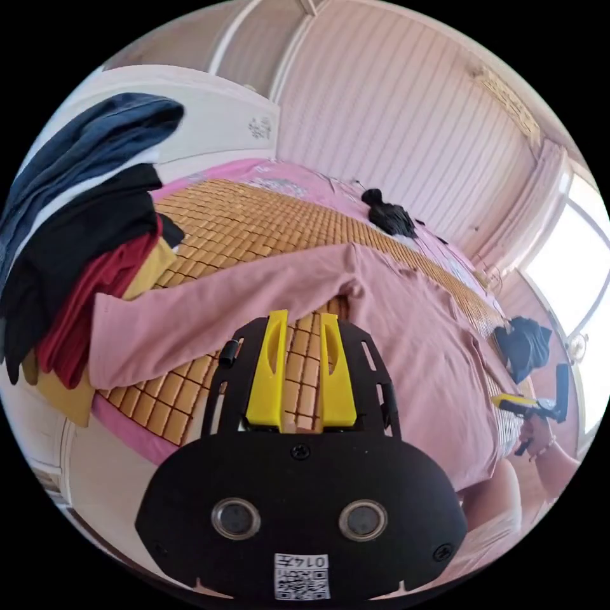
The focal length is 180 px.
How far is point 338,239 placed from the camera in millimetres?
566

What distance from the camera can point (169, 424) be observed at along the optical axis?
0.153 meters

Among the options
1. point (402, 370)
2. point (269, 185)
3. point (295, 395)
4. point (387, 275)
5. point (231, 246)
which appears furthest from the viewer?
point (269, 185)

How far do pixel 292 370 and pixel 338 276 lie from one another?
215mm

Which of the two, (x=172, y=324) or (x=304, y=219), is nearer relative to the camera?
(x=172, y=324)

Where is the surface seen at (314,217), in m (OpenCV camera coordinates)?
(0.029, -0.358, 0.635)

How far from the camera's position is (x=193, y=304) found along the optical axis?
0.843 feet

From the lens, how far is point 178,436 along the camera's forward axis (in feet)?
0.490

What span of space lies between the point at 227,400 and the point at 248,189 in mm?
869

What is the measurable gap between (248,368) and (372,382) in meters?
0.057

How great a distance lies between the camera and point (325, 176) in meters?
1.399

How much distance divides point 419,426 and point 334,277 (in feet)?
1.085

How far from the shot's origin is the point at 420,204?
156.3 centimetres

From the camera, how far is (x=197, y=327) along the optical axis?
0.241 meters

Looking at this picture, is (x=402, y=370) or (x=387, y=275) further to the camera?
(x=387, y=275)

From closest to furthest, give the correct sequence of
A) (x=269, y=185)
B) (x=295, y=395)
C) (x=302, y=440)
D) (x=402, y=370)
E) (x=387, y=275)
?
1. (x=302, y=440)
2. (x=295, y=395)
3. (x=402, y=370)
4. (x=387, y=275)
5. (x=269, y=185)

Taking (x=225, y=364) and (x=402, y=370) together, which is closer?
(x=225, y=364)

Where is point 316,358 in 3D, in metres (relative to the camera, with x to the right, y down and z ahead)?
(0.014, 0.074, 0.271)

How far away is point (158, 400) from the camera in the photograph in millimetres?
164

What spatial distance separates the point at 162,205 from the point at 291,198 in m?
0.536

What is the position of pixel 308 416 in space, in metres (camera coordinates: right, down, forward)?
(0.002, 0.141, 0.215)

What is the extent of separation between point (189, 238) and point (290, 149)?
1.806 meters

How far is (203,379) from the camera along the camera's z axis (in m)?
0.205
